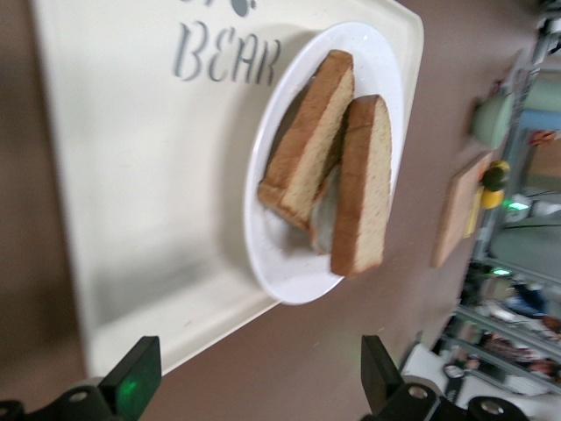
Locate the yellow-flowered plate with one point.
not visible
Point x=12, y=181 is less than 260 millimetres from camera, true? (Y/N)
Y
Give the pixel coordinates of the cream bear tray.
x=131, y=219
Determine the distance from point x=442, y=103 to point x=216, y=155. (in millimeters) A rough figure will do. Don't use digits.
four hundred fifty-eight millimetres
